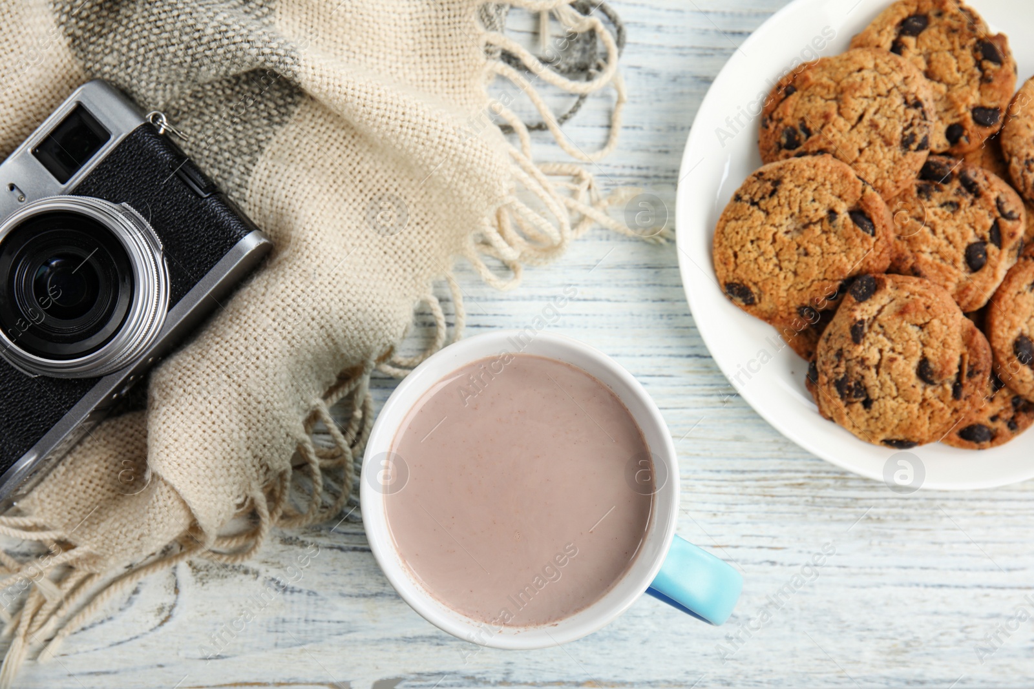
Between the camera lens @ <66, 286> and the white ceramic mug @ <659, 544>, the distance is 18 centimeters.
The estimated depth of the white ceramic mug from the camera is 24 centimeters.
The chocolate chip cookie @ <799, 239> lies at roughly 29 centimeters from the camera.
